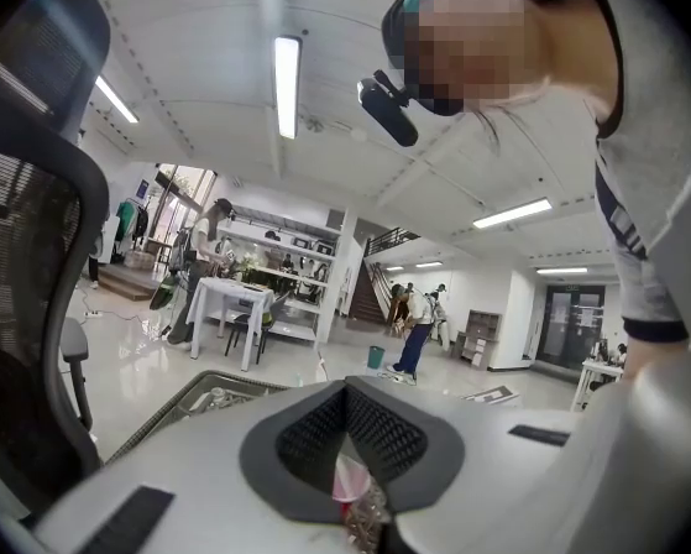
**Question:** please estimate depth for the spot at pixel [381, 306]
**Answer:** About 4709 mm

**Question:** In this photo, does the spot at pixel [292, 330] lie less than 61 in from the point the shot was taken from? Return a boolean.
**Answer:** False

